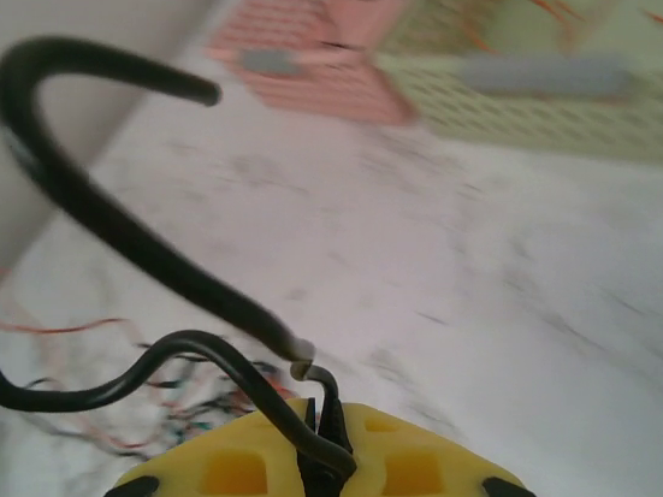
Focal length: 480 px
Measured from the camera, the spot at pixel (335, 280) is 326 mm away.
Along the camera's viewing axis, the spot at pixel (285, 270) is 356 mm out.
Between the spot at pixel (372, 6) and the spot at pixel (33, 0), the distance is 458 mm.
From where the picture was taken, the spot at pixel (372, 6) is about 476 mm away.
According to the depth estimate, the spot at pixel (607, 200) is 259 mm from the camera.
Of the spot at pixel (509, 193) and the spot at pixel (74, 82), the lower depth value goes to the spot at pixel (509, 193).
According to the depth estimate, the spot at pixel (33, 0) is 605 mm from the camera.
